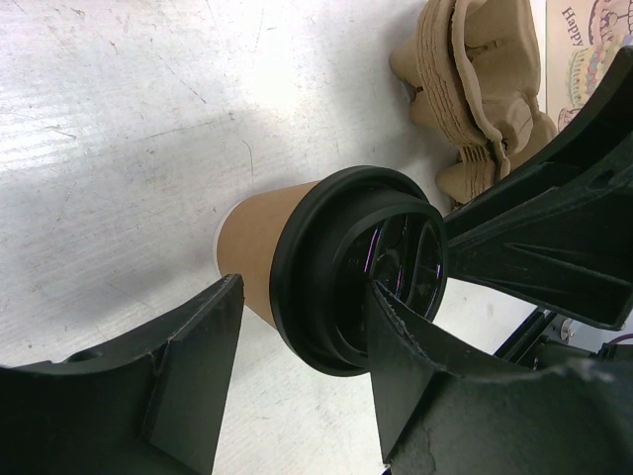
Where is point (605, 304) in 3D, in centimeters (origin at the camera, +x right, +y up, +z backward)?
(12.4, -2.6, -16.3)

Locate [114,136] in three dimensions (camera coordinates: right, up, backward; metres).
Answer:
(-0.094, 0.050, -0.182)

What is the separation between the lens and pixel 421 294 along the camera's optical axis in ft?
0.563

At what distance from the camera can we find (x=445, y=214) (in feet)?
1.153

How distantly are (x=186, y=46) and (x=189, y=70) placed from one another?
0.012 metres

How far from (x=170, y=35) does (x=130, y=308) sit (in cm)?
13.8

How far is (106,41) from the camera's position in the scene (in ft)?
0.576

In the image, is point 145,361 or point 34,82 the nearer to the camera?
point 145,361

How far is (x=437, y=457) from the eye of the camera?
0.212 ft

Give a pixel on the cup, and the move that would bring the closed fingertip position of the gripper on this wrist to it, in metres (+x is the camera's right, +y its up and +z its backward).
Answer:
(249, 242), offset (-0.023, 0.017, -0.022)

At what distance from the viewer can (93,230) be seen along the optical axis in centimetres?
18.1

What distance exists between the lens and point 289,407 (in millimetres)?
265

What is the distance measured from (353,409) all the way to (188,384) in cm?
24.5

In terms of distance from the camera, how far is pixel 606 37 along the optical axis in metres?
0.398

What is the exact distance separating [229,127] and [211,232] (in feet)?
0.195

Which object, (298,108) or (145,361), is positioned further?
(298,108)

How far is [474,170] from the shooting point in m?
0.288

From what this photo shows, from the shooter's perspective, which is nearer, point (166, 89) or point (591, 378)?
point (591, 378)
